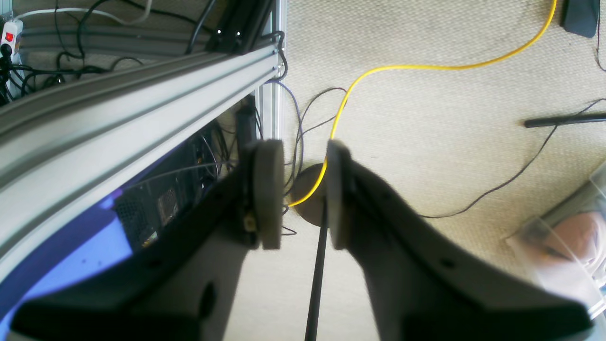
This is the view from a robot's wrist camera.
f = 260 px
depth of the spot at (x=358, y=49): 54 cm
lens-to-spot at (x=572, y=122) distance: 53 cm
Distance (the spot at (x=358, y=49), the spot at (x=467, y=76)): 23 cm
depth reading for the spot at (x=467, y=76): 53 cm
spatial distance the spot at (x=435, y=91) to the spot at (x=492, y=111): 13 cm
the spot at (x=492, y=111) range from camera: 55 cm
